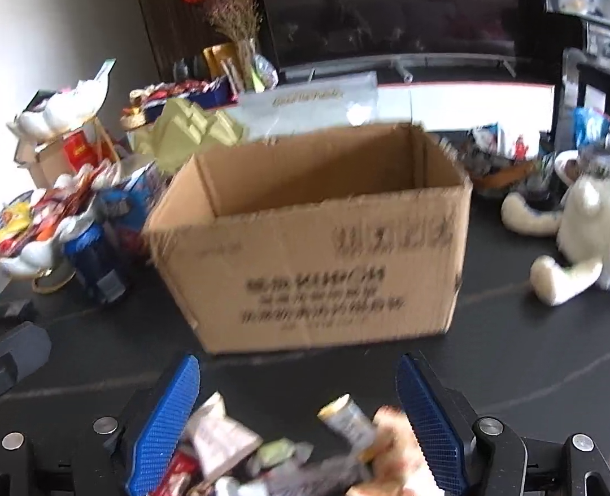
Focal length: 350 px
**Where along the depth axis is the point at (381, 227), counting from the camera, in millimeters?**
230

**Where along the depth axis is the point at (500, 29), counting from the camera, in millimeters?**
1219

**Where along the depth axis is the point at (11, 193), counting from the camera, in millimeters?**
1659

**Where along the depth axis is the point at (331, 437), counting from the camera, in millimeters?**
242

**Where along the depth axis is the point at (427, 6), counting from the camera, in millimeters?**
1228

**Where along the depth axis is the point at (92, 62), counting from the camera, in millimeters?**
2302

